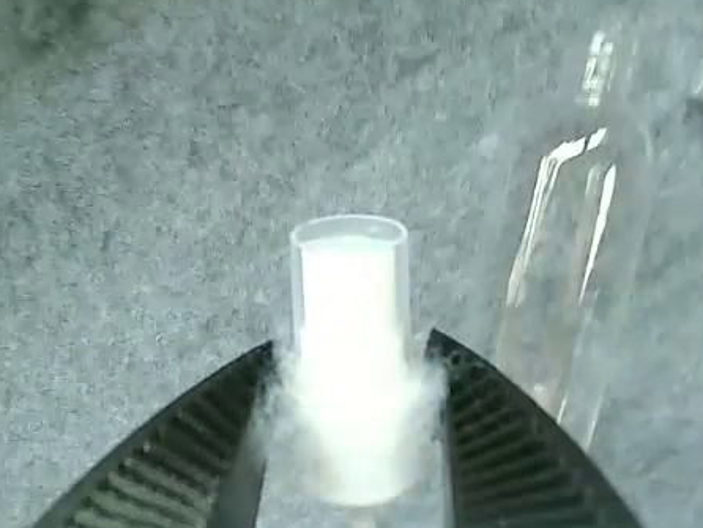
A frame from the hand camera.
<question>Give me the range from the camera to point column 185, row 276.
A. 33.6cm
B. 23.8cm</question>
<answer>B.</answer>
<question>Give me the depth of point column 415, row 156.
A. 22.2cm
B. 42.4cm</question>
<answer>A.</answer>
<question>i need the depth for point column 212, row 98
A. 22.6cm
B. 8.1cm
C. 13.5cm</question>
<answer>A.</answer>
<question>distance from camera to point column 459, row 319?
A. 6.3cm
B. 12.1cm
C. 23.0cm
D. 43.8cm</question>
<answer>C.</answer>
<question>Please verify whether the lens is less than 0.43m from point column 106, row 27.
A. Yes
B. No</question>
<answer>A.</answer>
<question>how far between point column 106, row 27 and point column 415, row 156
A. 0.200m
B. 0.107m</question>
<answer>B.</answer>
